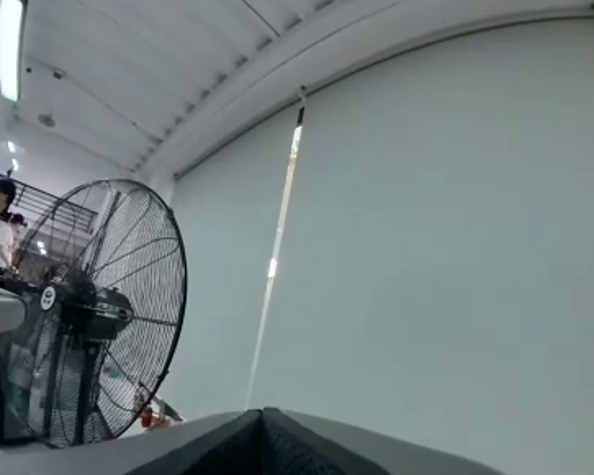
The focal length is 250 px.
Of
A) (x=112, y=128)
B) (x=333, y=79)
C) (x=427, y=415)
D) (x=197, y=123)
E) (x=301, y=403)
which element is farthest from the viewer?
(x=112, y=128)

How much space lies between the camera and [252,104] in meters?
1.81

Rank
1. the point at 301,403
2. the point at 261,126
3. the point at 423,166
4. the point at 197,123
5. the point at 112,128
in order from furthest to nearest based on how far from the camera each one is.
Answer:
1. the point at 112,128
2. the point at 197,123
3. the point at 261,126
4. the point at 423,166
5. the point at 301,403

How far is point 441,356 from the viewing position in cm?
59.5

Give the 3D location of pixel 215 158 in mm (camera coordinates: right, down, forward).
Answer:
(-719, -736, 2163)

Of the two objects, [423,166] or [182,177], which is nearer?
[423,166]

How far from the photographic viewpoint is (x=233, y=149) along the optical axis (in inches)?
78.02

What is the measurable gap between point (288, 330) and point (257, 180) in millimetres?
959

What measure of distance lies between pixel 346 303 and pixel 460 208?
1.610 ft

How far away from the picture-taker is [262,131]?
1.77m

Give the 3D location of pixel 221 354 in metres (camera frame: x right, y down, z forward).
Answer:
(-0.372, 0.580, 1.099)

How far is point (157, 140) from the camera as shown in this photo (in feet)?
8.57

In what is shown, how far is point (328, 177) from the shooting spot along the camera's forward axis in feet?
3.83

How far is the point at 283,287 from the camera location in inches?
41.21

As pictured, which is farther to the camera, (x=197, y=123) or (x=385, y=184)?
(x=197, y=123)

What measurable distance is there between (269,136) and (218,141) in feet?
2.44

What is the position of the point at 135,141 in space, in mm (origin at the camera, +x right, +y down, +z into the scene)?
(-1910, -1246, 2619)

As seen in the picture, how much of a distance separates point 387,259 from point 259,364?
0.66 metres

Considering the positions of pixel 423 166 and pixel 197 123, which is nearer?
pixel 423 166

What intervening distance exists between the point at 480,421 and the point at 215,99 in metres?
2.46

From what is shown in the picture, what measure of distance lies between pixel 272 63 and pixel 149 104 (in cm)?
138.1

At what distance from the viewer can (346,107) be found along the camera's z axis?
1314 mm

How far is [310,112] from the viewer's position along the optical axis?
1.50m
